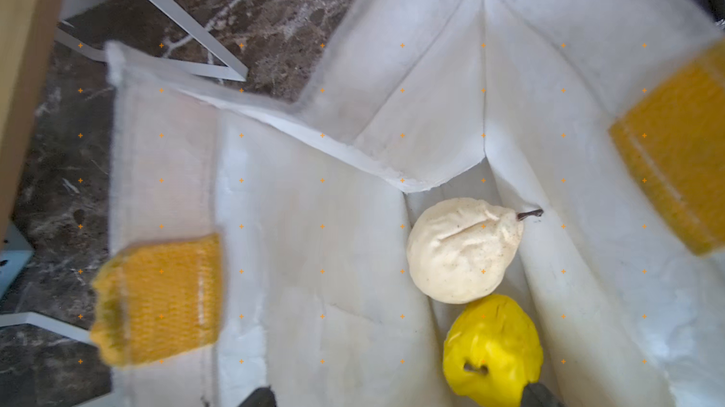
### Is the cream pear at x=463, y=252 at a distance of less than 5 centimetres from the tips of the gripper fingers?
no

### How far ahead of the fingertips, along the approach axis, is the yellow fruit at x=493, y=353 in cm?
8.5

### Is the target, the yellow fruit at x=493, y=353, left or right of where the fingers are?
right

